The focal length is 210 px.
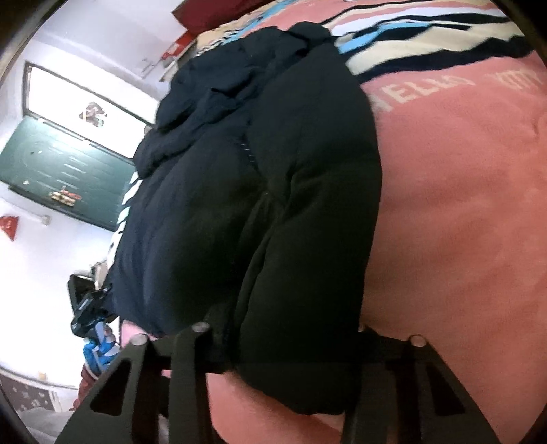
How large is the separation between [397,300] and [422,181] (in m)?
0.06

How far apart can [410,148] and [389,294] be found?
0.250 ft

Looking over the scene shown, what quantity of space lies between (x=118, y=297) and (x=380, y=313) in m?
0.32

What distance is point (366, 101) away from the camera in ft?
0.34

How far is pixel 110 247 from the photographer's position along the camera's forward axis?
524 millimetres

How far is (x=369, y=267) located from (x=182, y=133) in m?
0.29

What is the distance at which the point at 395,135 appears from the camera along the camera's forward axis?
9.5 cm

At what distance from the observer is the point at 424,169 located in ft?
0.28

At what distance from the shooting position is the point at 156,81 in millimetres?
1084

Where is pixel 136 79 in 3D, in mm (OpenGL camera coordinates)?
(-1027, 1111, -941)

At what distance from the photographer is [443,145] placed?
0.259 feet

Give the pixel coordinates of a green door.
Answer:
[65, 170]

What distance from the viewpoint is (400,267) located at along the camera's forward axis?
3.41 inches

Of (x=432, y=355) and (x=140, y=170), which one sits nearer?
(x=432, y=355)

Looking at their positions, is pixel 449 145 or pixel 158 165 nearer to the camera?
pixel 449 145

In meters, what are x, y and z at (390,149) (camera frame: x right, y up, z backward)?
(0.061, 0.045, -0.096)

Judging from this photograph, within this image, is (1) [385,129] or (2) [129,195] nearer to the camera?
(1) [385,129]

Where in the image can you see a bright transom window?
(81,99)

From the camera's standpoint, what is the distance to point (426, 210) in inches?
3.25
